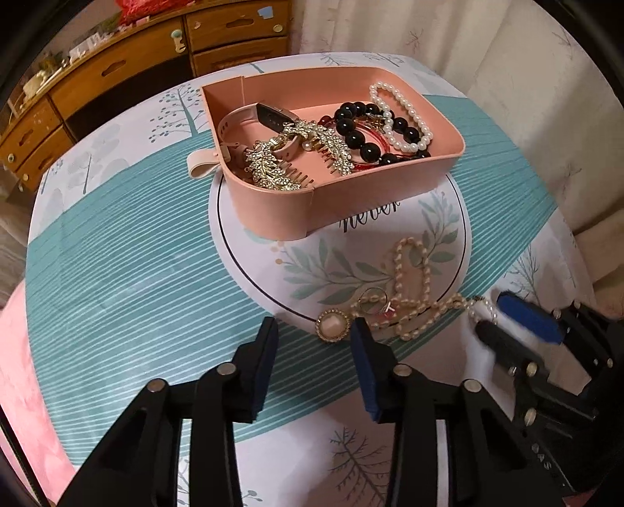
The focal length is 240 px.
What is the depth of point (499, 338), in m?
0.105
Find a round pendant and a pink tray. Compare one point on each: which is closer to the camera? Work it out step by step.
Round pendant: pixel (332, 323), depth ≈ 12.9 cm
Pink tray: pixel (312, 94), depth ≈ 17.8 cm
Compare the depths: 12.9 < 17.8
Closer to the camera: round pendant
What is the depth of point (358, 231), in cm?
15.3
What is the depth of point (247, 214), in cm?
12.6
